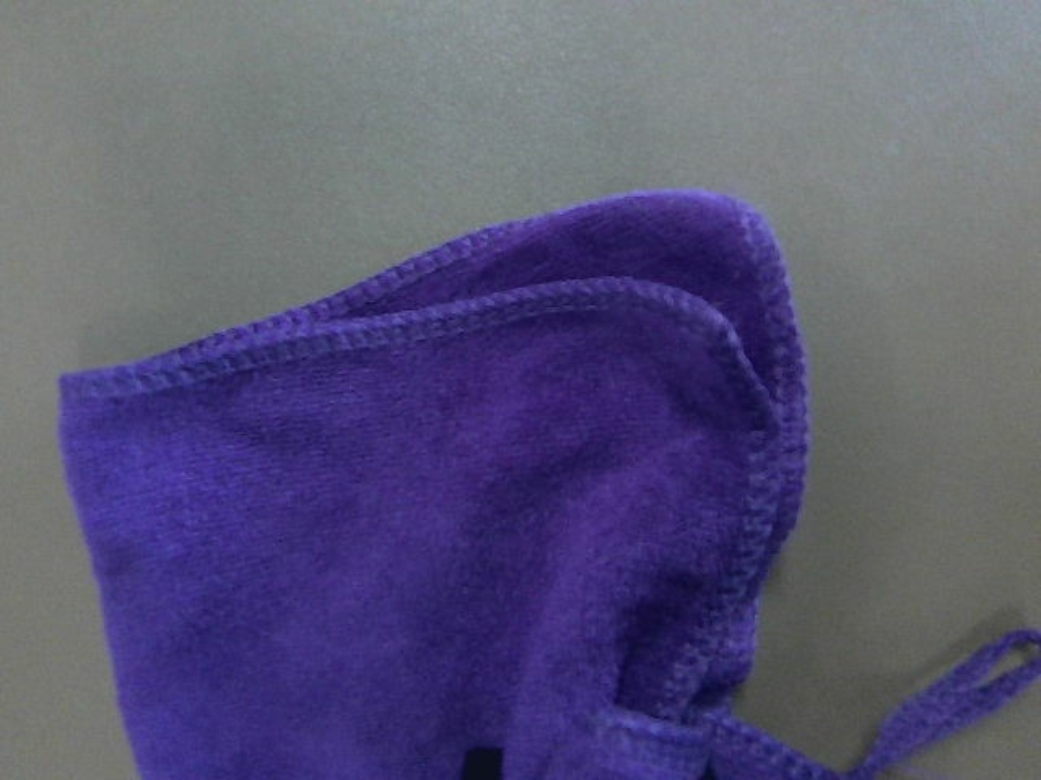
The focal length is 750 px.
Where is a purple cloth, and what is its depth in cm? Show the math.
Pixel: (443, 515)
Endpoints: (82, 525), (803, 479)
Apparent size = sqrt((803 - 82)^2 + (525 - 479)^2) = 722 px
Actual size: about 14.6 cm
Depth = focal length * actual size / apparent size = 750 * 14.6 / 722 = 15.2 cm
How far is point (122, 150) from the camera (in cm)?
16.5
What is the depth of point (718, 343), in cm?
15.0
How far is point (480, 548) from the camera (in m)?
0.154
